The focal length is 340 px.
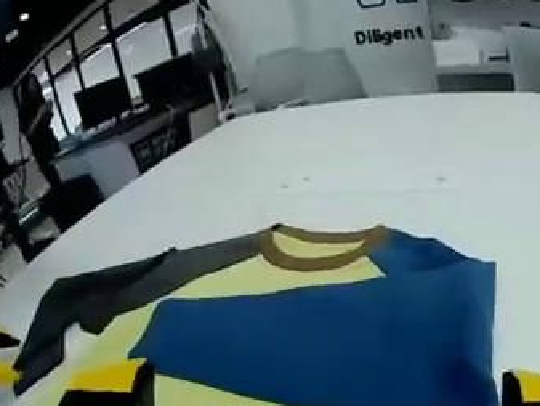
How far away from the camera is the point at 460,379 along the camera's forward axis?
16.1 cm

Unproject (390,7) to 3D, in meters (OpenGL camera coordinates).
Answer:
(0.839, 1.485, -2.110)

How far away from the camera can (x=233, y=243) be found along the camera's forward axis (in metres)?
0.402

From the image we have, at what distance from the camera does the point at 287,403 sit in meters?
0.195

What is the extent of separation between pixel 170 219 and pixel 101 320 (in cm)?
22.9

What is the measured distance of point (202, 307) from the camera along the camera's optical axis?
30.5cm

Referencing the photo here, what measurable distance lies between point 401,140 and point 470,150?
138mm

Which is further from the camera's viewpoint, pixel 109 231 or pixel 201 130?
pixel 201 130

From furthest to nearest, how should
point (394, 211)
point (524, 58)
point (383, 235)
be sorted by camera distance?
point (524, 58), point (394, 211), point (383, 235)

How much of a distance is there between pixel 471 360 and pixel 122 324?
0.312 metres

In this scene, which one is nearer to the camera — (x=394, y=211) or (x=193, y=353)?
(x=193, y=353)

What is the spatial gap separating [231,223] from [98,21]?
15.514ft

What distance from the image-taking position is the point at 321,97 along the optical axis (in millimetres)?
2007

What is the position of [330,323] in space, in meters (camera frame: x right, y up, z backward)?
(0.045, -0.092, -0.244)

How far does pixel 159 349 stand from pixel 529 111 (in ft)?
2.675

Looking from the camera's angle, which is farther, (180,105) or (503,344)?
(180,105)

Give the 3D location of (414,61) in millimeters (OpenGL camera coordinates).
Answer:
(1049, 1085, -2224)

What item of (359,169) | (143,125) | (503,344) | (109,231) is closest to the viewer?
(503,344)

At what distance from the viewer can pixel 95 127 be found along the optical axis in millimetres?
2587

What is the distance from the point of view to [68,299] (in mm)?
378

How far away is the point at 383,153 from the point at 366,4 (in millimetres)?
2229

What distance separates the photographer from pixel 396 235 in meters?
0.316

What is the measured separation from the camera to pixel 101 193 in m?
2.353
